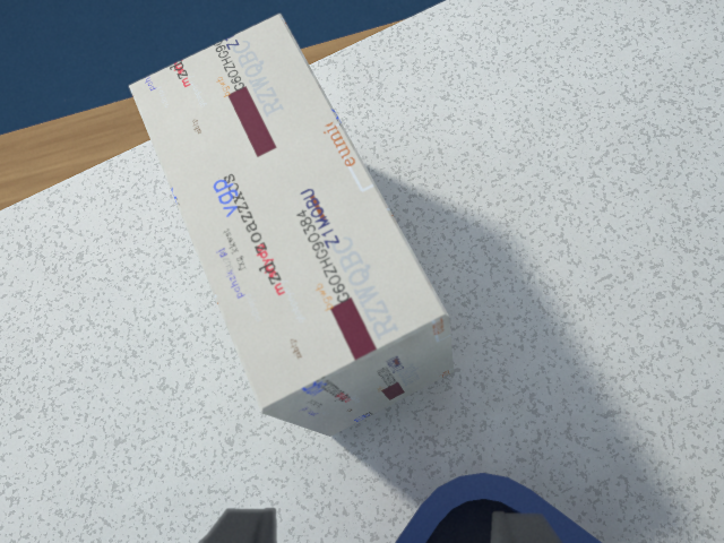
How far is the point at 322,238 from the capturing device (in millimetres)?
159

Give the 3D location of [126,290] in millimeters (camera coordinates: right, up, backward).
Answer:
(-97, -8, -255)

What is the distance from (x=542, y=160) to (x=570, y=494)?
129 millimetres

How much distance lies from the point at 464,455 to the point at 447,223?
9.0cm

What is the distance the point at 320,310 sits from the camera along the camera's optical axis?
0.499ft

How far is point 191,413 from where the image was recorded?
23.3 cm

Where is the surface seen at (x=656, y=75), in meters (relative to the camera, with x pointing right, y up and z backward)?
(0.125, 0.083, -0.249)

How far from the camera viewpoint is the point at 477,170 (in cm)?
24.8

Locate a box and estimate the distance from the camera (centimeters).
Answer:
[293,233], 16.0 centimeters

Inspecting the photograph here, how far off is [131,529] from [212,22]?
140.7 cm

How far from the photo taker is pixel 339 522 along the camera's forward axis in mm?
211

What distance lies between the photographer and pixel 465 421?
0.215 m

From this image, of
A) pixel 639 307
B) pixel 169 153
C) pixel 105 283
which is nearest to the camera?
pixel 169 153

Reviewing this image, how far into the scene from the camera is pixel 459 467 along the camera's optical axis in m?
0.211

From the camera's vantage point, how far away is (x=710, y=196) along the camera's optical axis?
0.748 ft

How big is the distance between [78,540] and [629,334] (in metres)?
0.214

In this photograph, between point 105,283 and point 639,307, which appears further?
point 105,283
